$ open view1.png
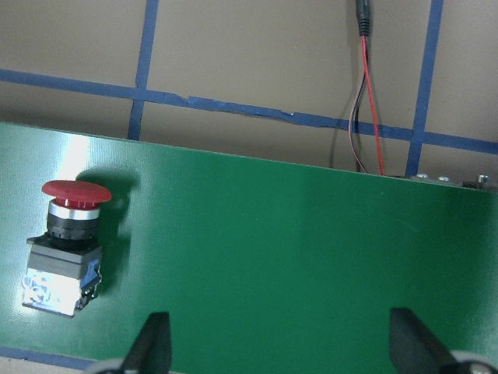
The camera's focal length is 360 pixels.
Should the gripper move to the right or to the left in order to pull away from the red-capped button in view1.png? right
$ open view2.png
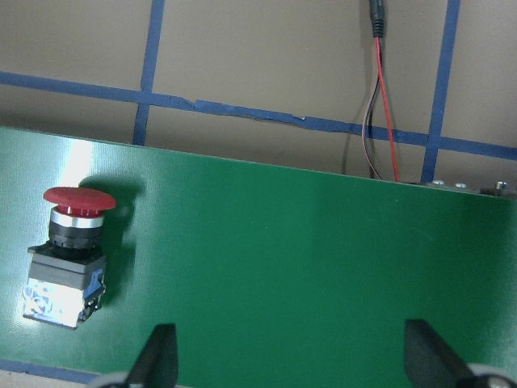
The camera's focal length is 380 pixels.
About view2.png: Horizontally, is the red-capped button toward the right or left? left
